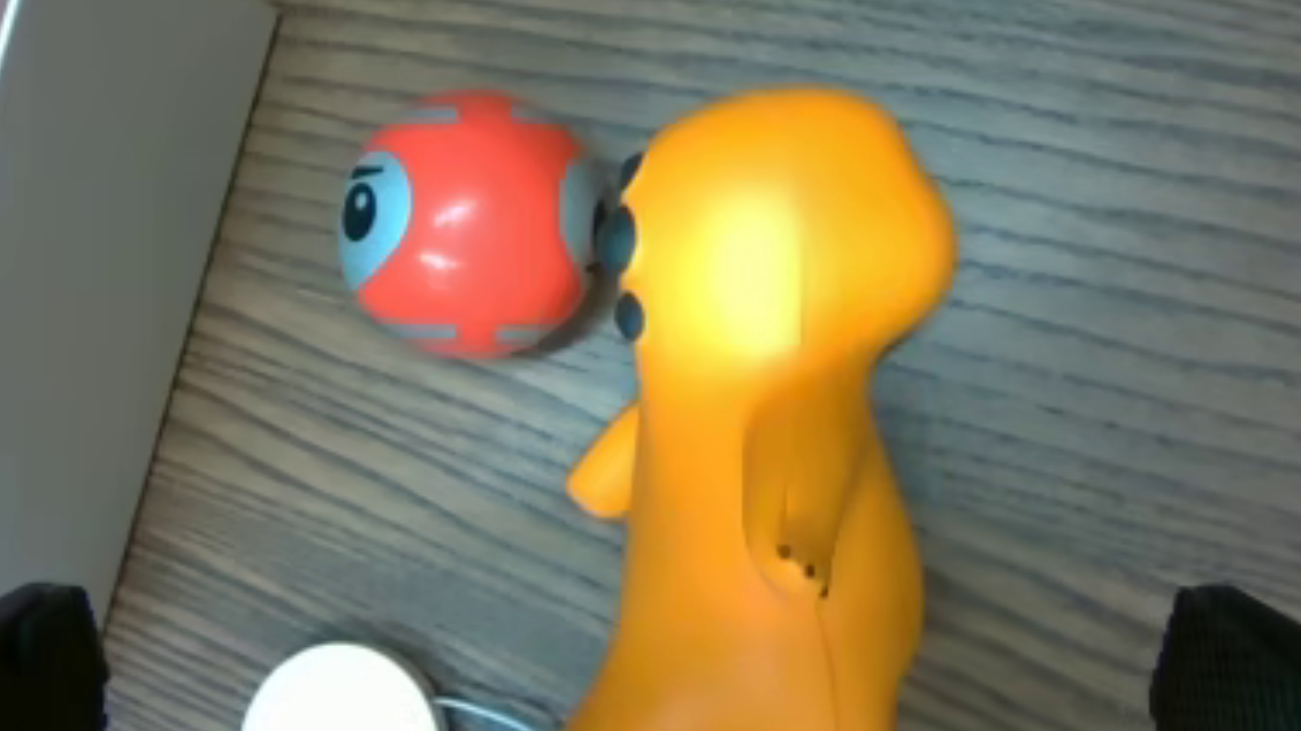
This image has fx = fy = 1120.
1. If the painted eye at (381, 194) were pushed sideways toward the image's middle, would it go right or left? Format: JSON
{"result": "right"}
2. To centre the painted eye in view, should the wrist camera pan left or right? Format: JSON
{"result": "left"}
